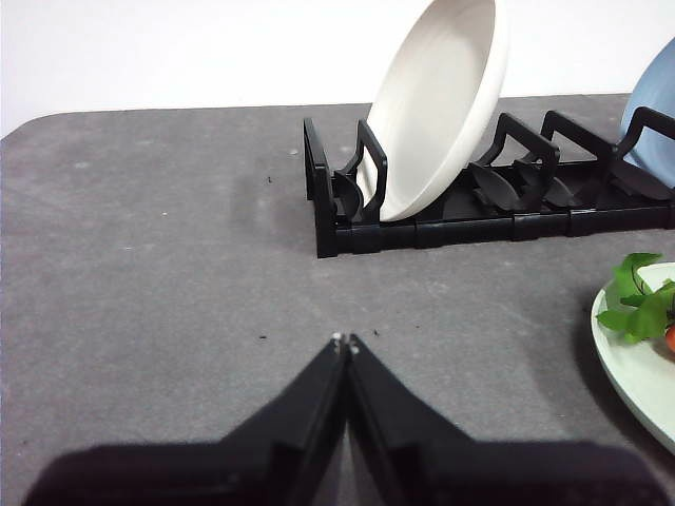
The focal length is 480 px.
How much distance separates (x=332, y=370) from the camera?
0.106 metres

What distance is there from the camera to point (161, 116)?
680 mm

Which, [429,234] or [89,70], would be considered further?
[89,70]

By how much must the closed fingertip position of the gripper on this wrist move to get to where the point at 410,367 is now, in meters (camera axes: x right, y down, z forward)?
(0.039, 0.040, 0.151)

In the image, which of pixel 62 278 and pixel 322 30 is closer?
pixel 62 278

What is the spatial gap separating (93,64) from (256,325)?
1.831ft

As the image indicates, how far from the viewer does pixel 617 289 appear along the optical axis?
291 mm

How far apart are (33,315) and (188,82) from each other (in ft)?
1.578

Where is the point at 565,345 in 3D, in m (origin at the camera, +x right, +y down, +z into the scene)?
(0.137, 0.057, 0.300)

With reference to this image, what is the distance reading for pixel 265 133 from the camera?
62.6cm

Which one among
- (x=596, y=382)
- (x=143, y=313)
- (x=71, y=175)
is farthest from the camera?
(x=71, y=175)

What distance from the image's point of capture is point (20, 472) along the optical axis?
0.741 feet

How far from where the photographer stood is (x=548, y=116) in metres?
0.463

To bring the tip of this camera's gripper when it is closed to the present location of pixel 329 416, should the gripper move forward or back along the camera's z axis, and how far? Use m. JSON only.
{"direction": "back", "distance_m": 0.034}

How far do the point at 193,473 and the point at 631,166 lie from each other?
536 millimetres

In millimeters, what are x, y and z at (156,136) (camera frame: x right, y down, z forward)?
(-240, -149, 611)

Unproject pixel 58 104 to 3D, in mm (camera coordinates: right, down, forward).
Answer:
(-412, -214, 691)

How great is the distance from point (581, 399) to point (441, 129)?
0.722ft

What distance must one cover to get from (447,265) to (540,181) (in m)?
0.105

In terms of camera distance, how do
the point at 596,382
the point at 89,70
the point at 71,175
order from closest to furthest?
the point at 596,382 → the point at 71,175 → the point at 89,70

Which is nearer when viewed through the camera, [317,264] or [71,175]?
[317,264]

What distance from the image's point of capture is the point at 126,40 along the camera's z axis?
66.1cm

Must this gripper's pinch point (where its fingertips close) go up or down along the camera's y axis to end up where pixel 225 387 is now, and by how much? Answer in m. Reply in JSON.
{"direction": "down", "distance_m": 0.048}

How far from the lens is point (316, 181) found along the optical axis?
13.57 inches

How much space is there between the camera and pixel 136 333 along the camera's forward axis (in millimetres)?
305

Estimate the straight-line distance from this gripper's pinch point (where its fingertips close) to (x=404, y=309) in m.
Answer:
0.200

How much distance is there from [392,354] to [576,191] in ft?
0.968
